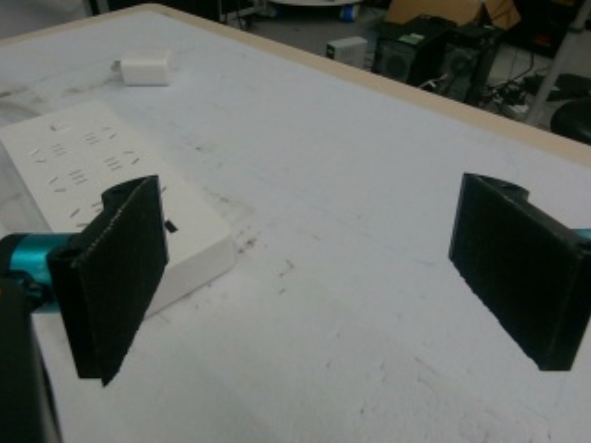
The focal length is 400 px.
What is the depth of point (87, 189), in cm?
26.6
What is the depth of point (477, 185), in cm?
10.0
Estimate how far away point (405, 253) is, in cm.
26.9
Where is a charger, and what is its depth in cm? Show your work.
Location: (144, 67)
Endpoints: (142, 50), (142, 85)
Size in pixels = 85 − 50 = 35 px
True size ≈ 3.8 cm
Distance from the camera = focal length × true size / size in pixels = 400 × 3.8 / 35 = 43.4 cm
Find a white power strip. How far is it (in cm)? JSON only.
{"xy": [76, 152], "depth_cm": 29.7}
